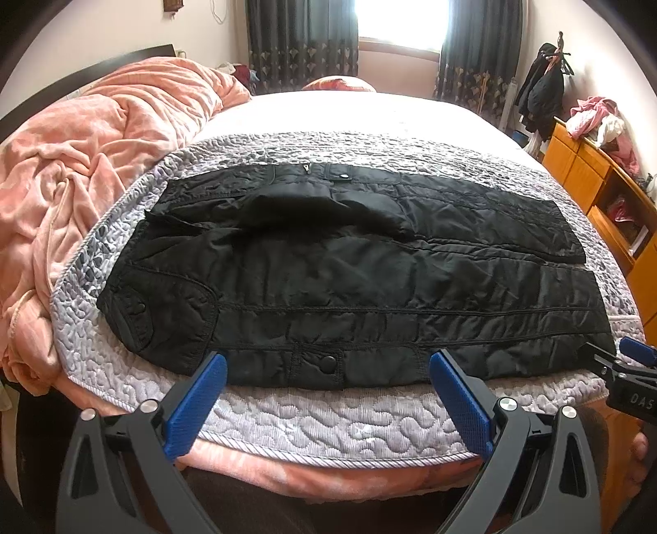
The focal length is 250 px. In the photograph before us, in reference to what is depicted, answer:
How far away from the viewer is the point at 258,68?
220.4cm

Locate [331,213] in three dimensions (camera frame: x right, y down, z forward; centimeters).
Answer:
(0.6, -8.7, 33.0)

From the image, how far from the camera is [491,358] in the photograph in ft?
0.760

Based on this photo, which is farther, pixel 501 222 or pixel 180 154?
pixel 180 154

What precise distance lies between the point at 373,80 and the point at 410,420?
3.304 metres

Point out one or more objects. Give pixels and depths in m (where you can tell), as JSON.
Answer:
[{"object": "grey quilted bedspread", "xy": [329, 415], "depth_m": 0.218}, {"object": "crumpled pink blanket", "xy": [82, 164]}]

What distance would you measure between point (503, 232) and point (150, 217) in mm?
611

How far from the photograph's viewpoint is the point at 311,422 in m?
0.213

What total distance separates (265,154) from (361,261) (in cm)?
39.8

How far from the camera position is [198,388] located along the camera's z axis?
8.2 centimetres

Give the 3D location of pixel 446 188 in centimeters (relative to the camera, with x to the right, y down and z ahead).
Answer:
(22.7, -17.2, 42.4)

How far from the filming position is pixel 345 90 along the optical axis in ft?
4.867

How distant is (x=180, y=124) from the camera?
1.780 feet

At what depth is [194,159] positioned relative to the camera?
1.730 feet

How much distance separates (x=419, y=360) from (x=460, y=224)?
23.3cm

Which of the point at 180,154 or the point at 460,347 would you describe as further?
the point at 180,154

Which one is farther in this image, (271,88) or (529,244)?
(271,88)

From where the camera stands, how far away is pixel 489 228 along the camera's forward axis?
0.351 meters
